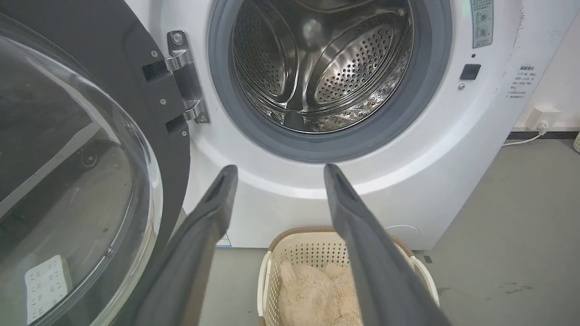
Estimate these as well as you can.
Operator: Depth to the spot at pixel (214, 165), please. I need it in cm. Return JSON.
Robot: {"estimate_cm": 41.7}
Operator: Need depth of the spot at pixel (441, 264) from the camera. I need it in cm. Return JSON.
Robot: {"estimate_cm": 56.2}
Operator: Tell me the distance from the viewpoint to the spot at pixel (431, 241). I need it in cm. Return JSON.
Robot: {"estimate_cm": 53.5}
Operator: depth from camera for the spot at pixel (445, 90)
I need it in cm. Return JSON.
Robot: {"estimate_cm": 32.4}
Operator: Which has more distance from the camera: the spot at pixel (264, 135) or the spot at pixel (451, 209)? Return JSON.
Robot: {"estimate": "spot at pixel (451, 209)"}
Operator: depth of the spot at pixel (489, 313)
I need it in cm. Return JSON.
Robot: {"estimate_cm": 46.6}
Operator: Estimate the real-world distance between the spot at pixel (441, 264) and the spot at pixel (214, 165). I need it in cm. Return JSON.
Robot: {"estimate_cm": 62.2}
